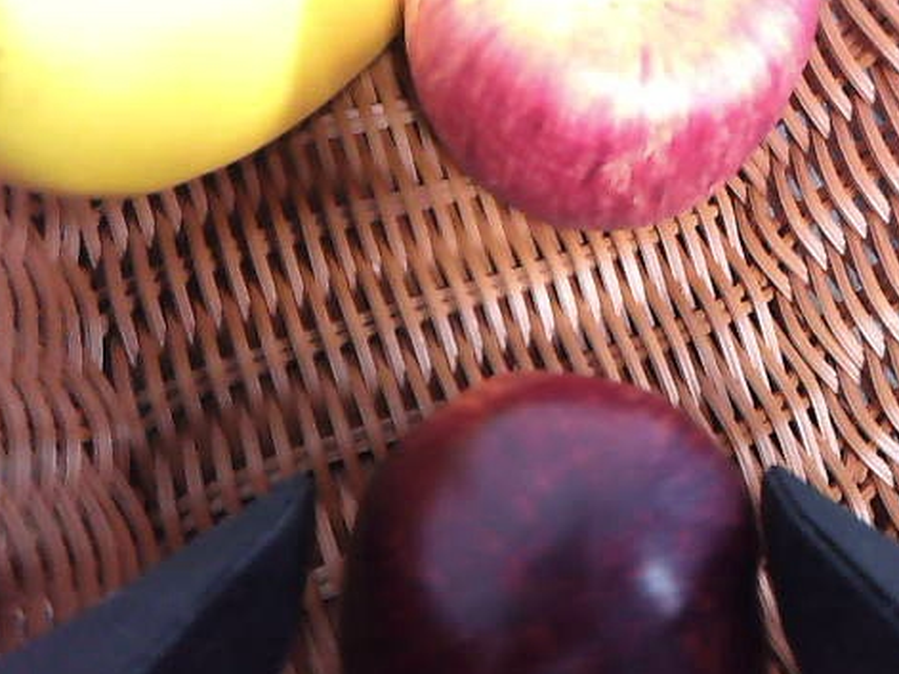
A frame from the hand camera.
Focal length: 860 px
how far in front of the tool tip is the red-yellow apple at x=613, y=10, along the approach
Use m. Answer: 0.028 metres.
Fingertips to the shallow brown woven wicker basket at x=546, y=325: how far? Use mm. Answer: 57 millimetres.
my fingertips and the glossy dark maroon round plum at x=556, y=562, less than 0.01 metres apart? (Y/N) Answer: N.
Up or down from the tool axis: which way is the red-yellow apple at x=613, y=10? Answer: Up.
